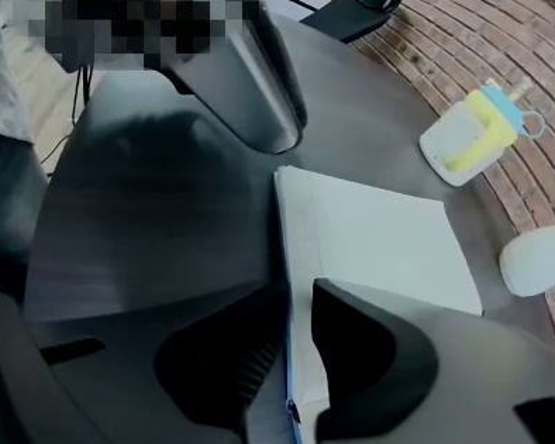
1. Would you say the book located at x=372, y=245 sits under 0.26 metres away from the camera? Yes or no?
yes
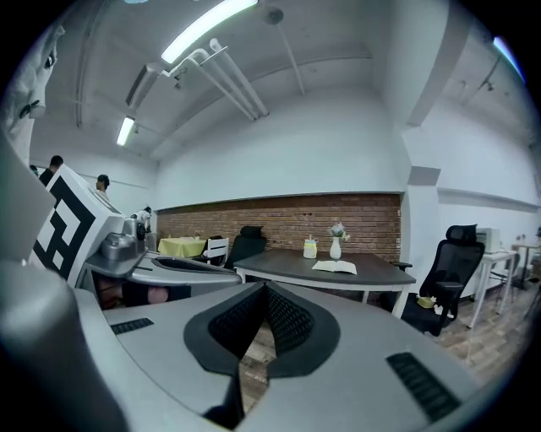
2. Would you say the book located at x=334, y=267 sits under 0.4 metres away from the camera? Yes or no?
no
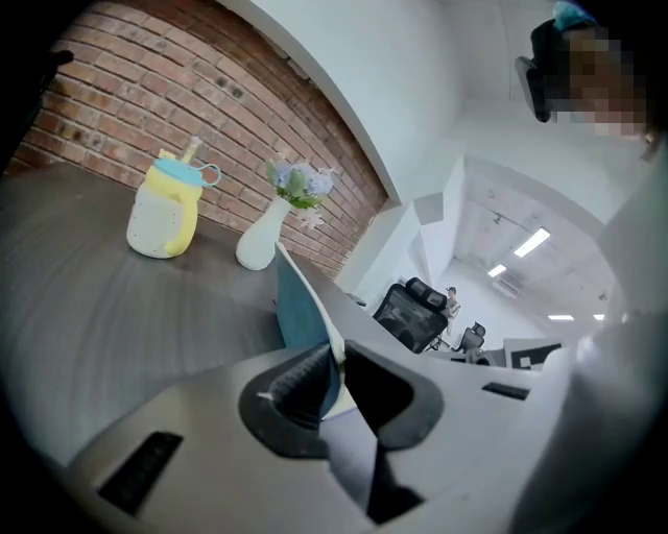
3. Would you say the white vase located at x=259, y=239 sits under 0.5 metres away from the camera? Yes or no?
yes
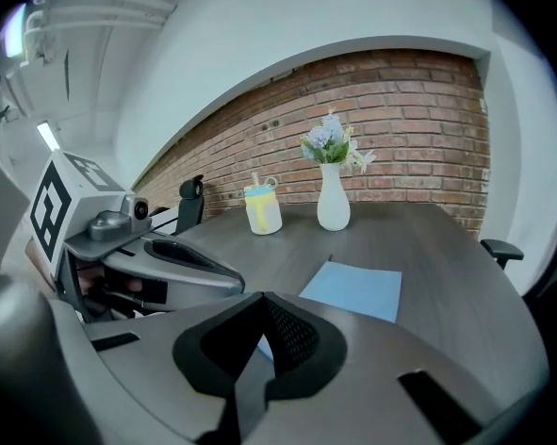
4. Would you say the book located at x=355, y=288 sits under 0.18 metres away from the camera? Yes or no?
no
